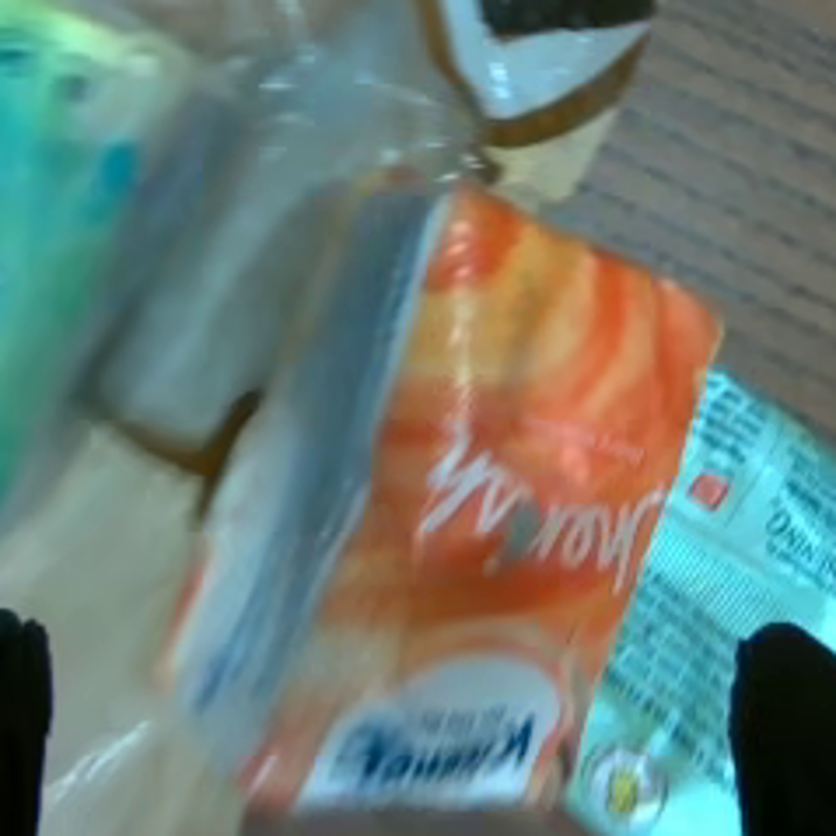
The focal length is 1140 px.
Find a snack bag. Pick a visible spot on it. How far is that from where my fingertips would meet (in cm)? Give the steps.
Where the fingertips would meet: at (414, 678), depth ≈ 9.5 cm
Snack bag: at (463, 445), depth ≈ 13.3 cm
Forward = object depth − fingertip depth = 13.3 − 9.5 = 3.8 cm
Right of the fingertips ≈ 0.6 cm
Down from the fingertips ≈ -1.3 cm
Distance = √(forward² + right² + down²) = √(3.8² + 0.6² + (-1.3)²) = 4.1 cm
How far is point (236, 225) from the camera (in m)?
0.170
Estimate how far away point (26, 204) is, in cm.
14.0
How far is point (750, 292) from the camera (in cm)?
20.5
